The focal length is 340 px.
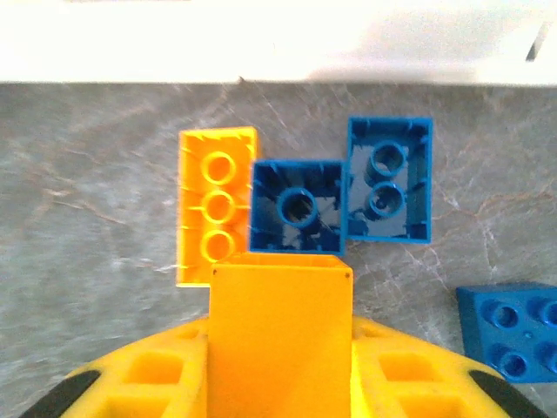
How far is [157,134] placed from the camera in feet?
0.557

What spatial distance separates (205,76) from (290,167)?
5.7 cm

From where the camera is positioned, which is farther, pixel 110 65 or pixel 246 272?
pixel 110 65

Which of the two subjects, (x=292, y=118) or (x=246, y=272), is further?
(x=292, y=118)

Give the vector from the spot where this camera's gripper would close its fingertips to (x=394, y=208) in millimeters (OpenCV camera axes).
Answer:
(44, -34, 39)

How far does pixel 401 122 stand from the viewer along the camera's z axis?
13.0 centimetres

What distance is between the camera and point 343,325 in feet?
0.241

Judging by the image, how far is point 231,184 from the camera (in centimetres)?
14.1

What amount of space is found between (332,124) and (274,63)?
0.042 m

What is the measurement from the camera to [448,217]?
0.476ft

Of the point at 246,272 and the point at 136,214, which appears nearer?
the point at 246,272

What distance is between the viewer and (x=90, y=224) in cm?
17.0

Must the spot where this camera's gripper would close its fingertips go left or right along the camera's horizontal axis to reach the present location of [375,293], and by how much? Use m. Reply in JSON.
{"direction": "right", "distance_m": 0.040}

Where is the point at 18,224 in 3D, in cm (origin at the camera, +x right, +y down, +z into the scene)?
(-13.8, 0.9, 17.6)

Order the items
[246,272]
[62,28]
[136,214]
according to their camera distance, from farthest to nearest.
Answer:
[136,214] > [62,28] > [246,272]

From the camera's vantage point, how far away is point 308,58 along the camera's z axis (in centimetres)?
12.7

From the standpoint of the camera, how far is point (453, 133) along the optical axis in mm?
149

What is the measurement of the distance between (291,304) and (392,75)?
0.320ft

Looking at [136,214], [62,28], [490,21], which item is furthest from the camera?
[136,214]

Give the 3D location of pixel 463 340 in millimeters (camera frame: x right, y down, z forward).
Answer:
(74, 55, 138)

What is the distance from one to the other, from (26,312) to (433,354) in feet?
0.625

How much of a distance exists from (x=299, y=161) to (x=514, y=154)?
3.87 inches

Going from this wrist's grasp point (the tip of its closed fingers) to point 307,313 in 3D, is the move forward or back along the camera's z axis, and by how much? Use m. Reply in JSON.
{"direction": "back", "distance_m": 0.020}

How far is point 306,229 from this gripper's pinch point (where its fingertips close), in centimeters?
3.8

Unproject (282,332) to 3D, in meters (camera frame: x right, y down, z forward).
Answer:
(0.000, 0.027, 0.074)

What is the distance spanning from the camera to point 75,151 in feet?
0.577
